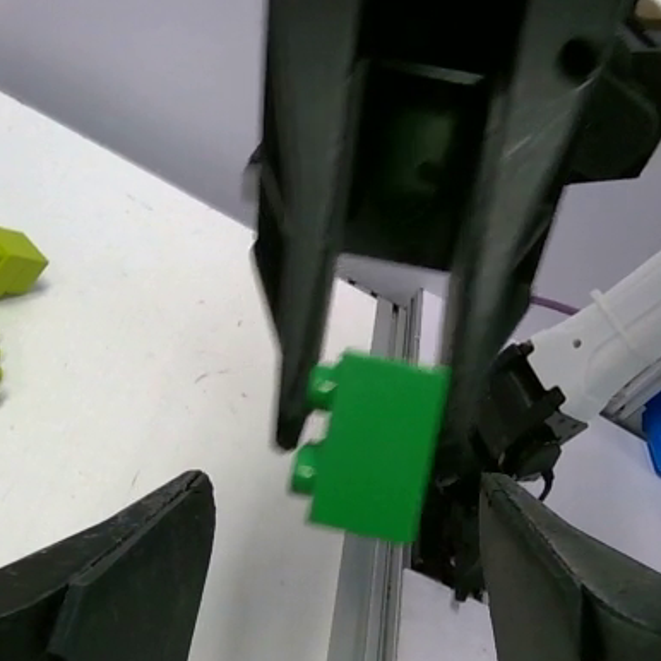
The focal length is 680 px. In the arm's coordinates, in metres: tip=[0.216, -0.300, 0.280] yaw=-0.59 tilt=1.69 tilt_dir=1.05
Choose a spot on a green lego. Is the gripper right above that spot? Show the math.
Green lego: pixel (363, 476)
Where the gripper would land: (343, 486)
Gap right in the image: about -0.008 m, ignoring height (the point only appears right of the landing spot because of the viewpoint)
Gap up in the image: about -0.019 m
Image right, in the arm's axes = (cos(yaw), sin(yaw)) = (cos(-0.59), sin(-0.59)) = (0.831, -0.556)
Image up, in the arm's axes = (-sin(yaw), cos(yaw)) = (0.556, 0.831)
Move = gap right * image right + gap up * image up = -0.008 * (0.831, -0.556) + (-0.019) * (0.556, 0.831) = (-0.017, -0.011) m
New position = tip + move = (0.216, -0.300) + (-0.017, -0.011) = (0.199, -0.311) m
Length of the move = sqrt((-0.017)^2 + (-0.011)^2) = 0.02025 m
Lined up (within 0.02 m)? 0.02025 >= 0.02, so no
